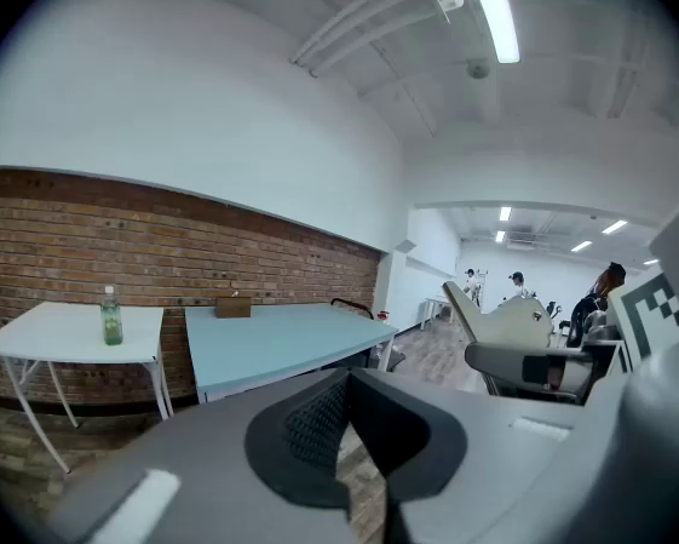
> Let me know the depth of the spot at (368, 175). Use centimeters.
It's 173 centimeters away.
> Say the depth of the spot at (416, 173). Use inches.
That's 83 inches.
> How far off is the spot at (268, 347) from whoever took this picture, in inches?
About 26 inches.
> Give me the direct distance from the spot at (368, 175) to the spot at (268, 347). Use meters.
That's roughly 1.77 meters.
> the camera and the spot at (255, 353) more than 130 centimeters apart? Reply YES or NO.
NO.
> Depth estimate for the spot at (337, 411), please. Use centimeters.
About 8 centimeters from the camera.
